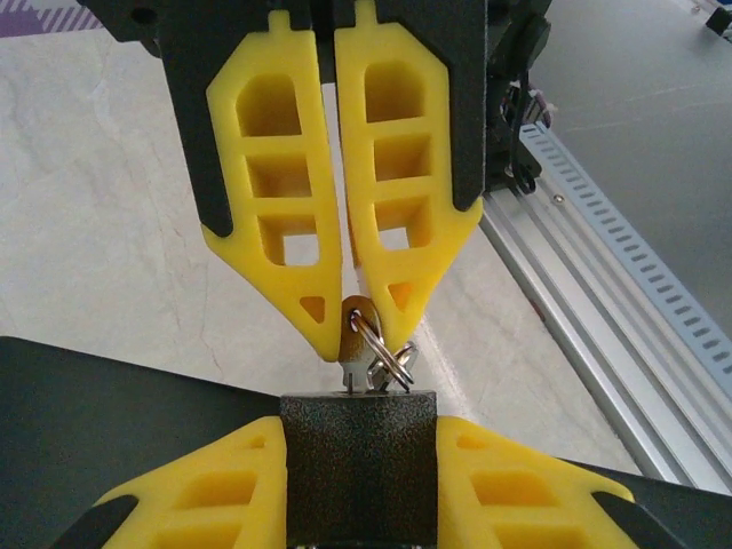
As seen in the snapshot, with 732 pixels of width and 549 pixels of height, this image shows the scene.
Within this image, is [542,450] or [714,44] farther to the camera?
[714,44]

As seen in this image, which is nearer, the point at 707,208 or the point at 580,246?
the point at 580,246

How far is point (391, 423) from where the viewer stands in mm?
87

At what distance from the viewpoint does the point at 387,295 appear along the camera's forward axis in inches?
3.56

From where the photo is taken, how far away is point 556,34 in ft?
1.95

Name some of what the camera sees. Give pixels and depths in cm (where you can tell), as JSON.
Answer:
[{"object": "wire ring", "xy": [392, 364]}, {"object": "key", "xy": [358, 324], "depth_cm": 9.3}]

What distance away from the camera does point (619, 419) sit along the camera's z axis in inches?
12.50

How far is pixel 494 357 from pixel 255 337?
175 millimetres

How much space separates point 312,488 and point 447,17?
8.7cm

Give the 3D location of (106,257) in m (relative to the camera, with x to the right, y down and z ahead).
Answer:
(-0.193, -0.014, 0.341)

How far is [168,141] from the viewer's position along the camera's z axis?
0.41 meters

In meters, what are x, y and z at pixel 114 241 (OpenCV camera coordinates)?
(-0.191, -0.027, 0.349)

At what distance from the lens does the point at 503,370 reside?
0.33 metres

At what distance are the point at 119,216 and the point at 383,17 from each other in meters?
0.35

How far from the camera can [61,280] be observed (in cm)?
32.6

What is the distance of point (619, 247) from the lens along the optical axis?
40.4cm

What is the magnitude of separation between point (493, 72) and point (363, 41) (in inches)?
13.81

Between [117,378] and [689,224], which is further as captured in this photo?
[689,224]
